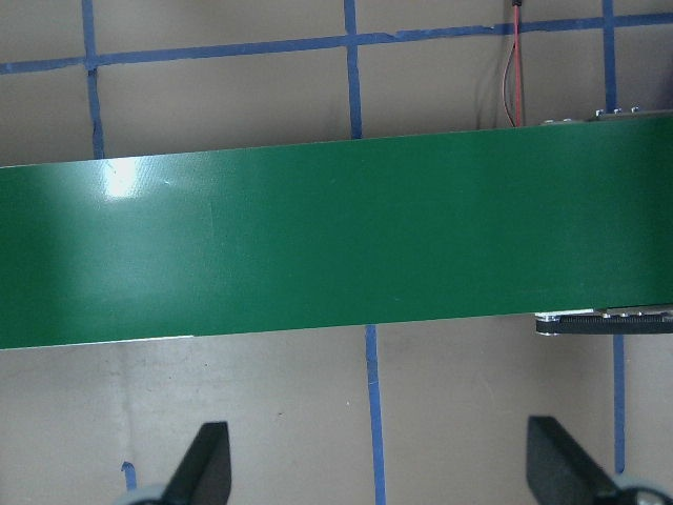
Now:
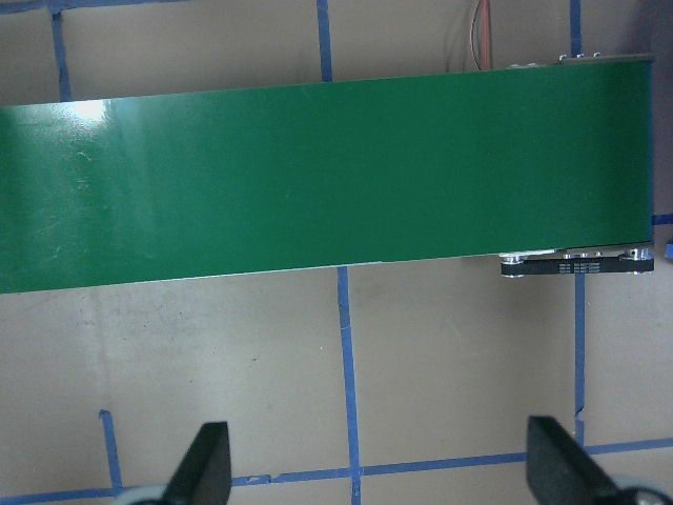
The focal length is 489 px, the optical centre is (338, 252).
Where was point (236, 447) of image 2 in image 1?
[259, 504]
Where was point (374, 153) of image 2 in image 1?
[405, 210]
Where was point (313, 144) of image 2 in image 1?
[343, 202]
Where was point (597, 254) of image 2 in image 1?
[639, 313]
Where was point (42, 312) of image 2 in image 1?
[69, 363]
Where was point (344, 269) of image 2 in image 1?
[371, 325]
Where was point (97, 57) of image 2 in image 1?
[130, 112]
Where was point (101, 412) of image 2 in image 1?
[124, 465]
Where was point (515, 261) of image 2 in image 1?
[551, 318]
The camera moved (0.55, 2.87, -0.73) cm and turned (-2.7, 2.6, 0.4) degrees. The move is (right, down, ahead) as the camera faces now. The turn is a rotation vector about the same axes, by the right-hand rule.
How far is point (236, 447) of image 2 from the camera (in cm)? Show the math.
In image 1: (259, 504)
Lens distortion: small
Corrected for the turn = (259, 504) rotated by (2.7, -2.6, -0.4) degrees = (240, 478)
Shift in y = 478 − 447 = 31 px
Pixels from centre = 478 − 252 = 226 px
Depth = (focal length × move down − pixels from centre × move ahead) / shift = (489 × 2.87 − 226 × (-0.73)) / 31 = (1403.43 − (-164.98)) / 31 = 1568.41 / 31 = 50.6 cm
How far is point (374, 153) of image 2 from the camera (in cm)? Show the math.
In image 1: (405, 210)
Lens distortion: small
Corrected for the turn = (405, 210) rotated by (2.7, -2.6, -0.4) degrees = (382, 187)
Shift in y = 187 − 153 = 34 px
Pixels from centre = 187 − 252 = -65 px
Depth = (focal length × move down − pixels from centre × move ahead) / shift = (489 × 2.87 − (-65) × (-0.73)) / 34 = (1403.43 − 47.45) / 34 = 1355.98 / 34 = 39.9 cm
